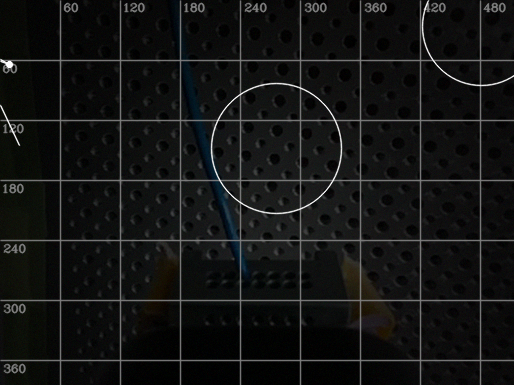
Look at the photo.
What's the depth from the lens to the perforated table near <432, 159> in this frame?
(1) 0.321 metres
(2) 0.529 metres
1
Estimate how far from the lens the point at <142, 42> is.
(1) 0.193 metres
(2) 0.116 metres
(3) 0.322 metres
3
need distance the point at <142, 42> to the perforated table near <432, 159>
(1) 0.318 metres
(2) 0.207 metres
2
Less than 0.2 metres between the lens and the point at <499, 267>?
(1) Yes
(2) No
2
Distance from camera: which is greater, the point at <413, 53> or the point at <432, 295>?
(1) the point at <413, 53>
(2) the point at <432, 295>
2
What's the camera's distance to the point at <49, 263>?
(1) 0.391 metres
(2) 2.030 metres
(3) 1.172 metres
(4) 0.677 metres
1
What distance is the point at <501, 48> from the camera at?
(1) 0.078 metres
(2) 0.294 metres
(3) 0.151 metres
2
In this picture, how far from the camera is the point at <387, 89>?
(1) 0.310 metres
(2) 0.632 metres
1
